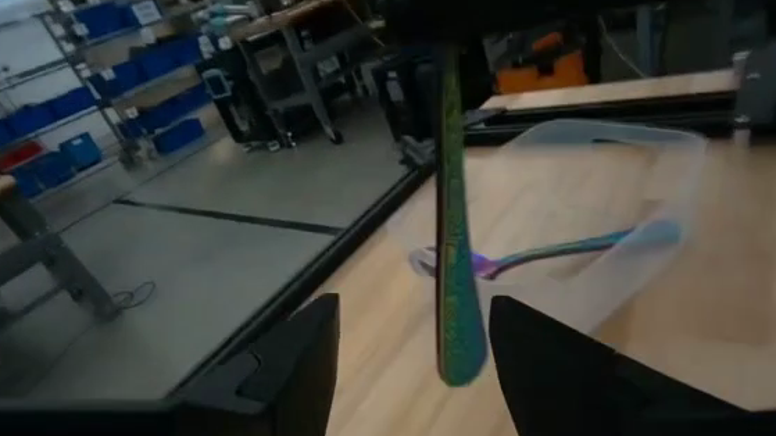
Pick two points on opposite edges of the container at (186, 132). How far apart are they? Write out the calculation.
Actual size ≈ 48.6 cm
Edges: (156, 147), (200, 125)
Size in pixels = sqrt((200 - 156)^2 + (147 - 125)^2) = 49 px
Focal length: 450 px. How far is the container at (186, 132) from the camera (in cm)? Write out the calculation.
Distance from the camera = focal length * actual size / size in pixels = 450 * 48.6 / 49 = 446.3 cm
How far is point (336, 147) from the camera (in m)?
3.39
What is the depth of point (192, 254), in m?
2.63
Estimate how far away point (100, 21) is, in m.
4.07
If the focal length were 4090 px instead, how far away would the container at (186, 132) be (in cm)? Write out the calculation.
Distance from the camera = focal length * actual size / size in pixels = 4090 * 48.6 / 49 = 4056.6 cm
